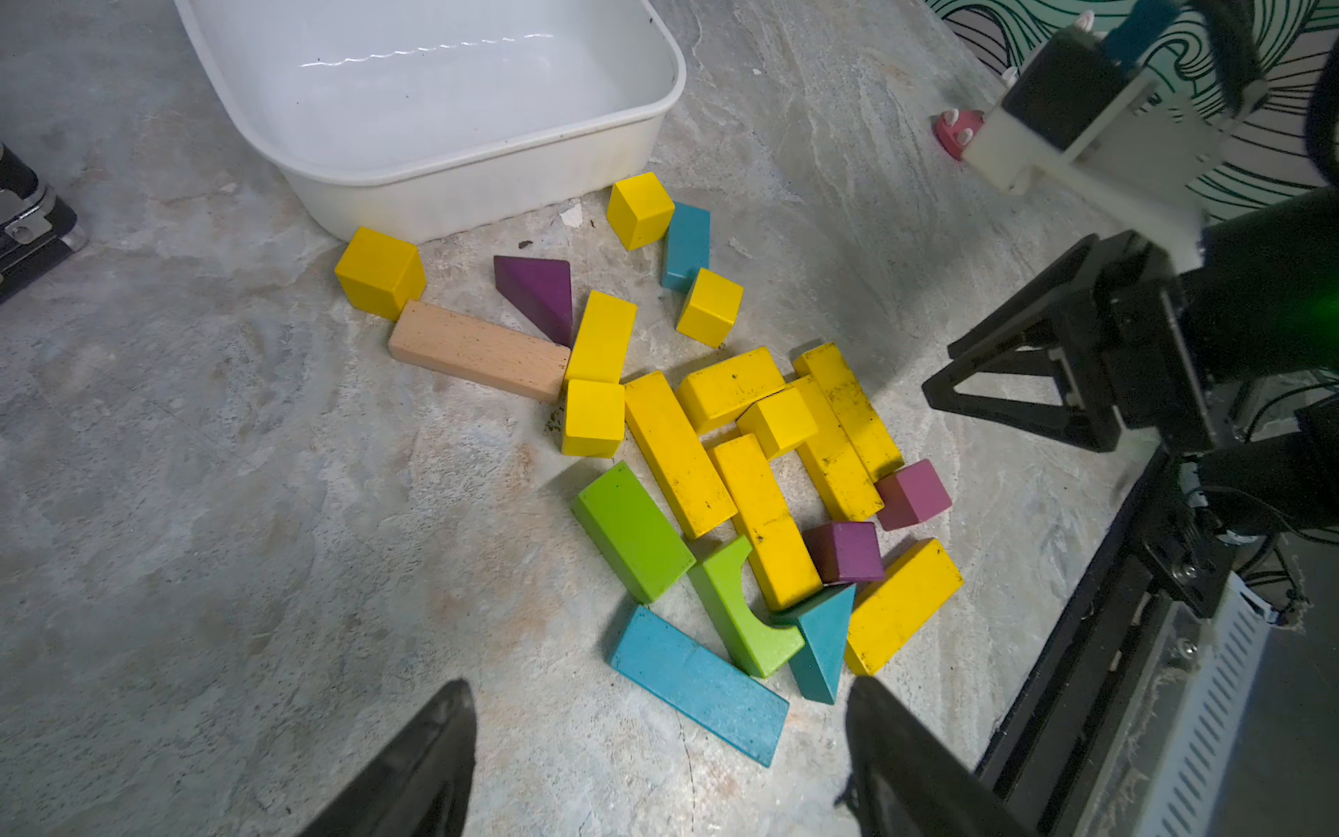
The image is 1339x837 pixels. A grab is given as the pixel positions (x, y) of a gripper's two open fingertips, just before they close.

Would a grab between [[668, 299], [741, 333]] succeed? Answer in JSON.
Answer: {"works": true}

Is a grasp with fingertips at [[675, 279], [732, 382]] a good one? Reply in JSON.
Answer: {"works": false, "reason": "blocked"}

